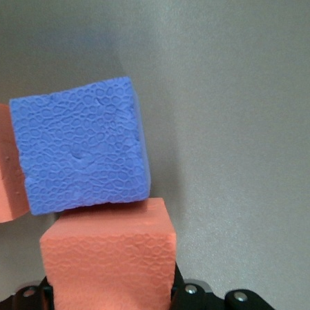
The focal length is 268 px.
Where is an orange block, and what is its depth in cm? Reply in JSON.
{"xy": [110, 271], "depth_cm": 11.6}
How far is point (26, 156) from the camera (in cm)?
12.7
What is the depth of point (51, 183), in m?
0.128
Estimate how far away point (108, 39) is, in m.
0.178
